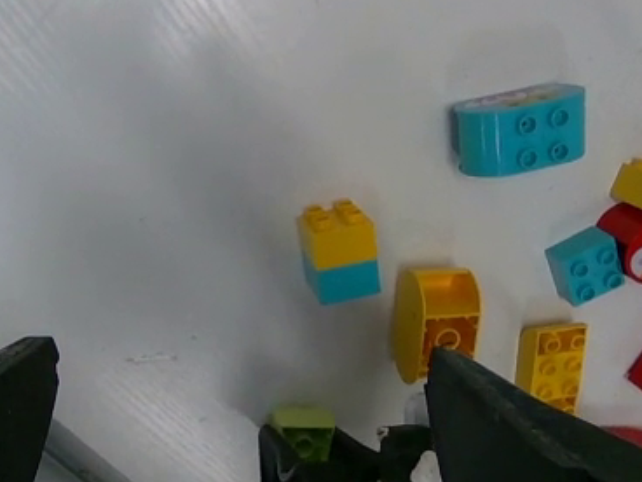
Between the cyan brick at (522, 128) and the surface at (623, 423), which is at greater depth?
That would be the surface at (623, 423).
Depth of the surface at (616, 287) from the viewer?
Roughly 0.394 m from the viewpoint.
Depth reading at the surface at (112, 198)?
The surface at (112, 198) sits about 0.332 m away.
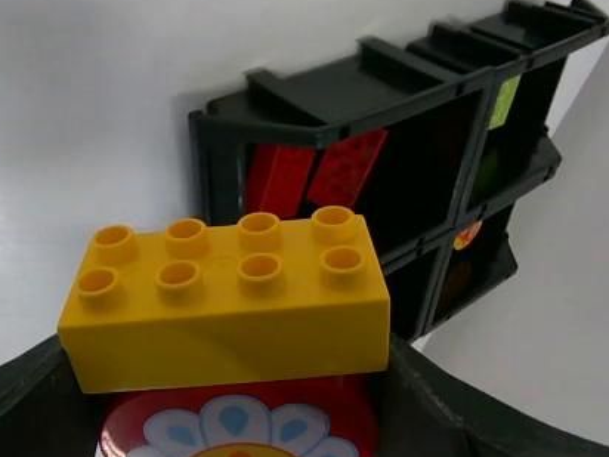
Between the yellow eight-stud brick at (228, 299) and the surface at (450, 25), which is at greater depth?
That would be the surface at (450, 25).
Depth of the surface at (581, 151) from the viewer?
Roughly 0.699 m from the viewpoint.
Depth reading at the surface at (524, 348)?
The surface at (524, 348) sits about 0.720 m away.
